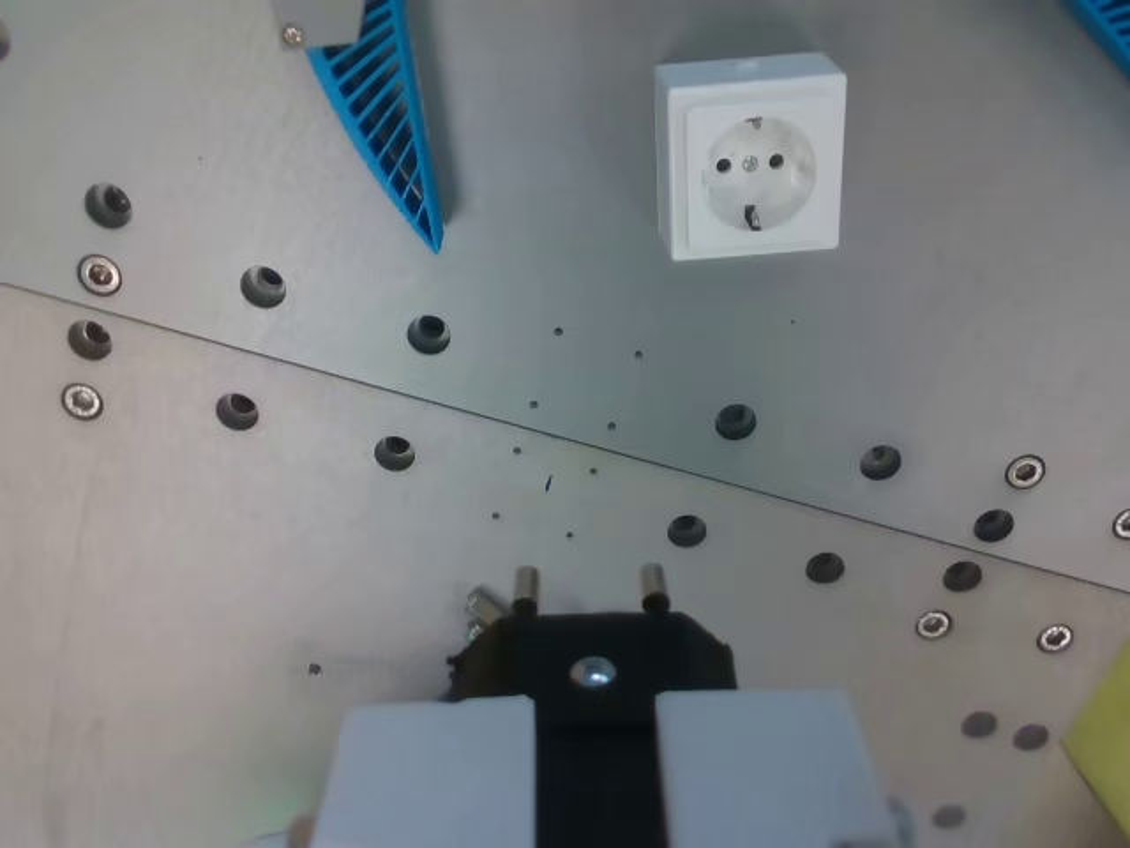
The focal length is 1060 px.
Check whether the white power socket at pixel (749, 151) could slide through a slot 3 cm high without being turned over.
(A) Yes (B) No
B
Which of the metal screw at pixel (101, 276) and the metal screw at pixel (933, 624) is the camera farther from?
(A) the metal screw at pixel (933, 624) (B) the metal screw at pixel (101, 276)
A
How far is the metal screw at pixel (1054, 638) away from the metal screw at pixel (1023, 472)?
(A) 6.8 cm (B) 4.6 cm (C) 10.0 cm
C
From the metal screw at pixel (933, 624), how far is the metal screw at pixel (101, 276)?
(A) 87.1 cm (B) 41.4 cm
B
